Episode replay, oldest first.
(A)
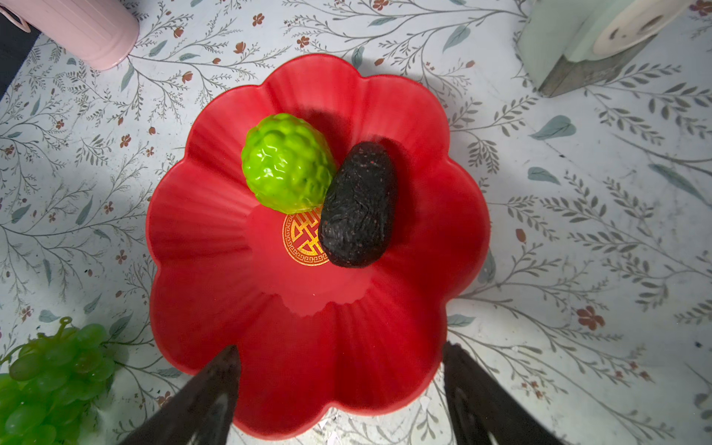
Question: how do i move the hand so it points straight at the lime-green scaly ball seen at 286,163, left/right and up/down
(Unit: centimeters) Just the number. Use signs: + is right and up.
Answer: [-3.6, 4.2]

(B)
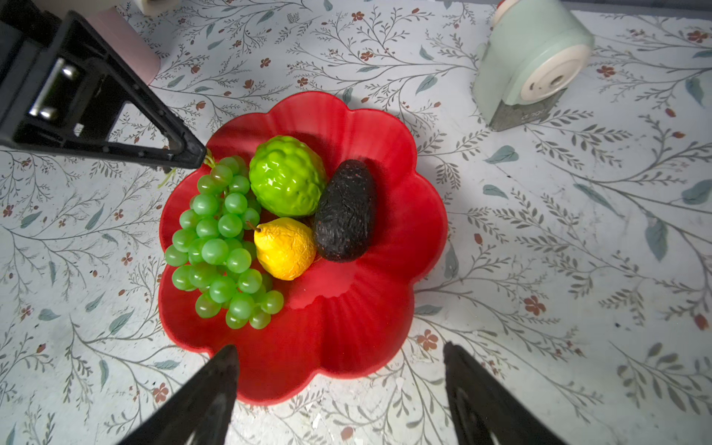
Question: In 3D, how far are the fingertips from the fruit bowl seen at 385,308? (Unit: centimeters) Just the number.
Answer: 10.7

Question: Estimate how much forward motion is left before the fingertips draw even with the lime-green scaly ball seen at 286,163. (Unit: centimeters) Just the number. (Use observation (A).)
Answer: 10.4

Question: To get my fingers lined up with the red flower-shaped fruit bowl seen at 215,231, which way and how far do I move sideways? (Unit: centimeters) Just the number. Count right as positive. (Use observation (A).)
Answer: -11.5

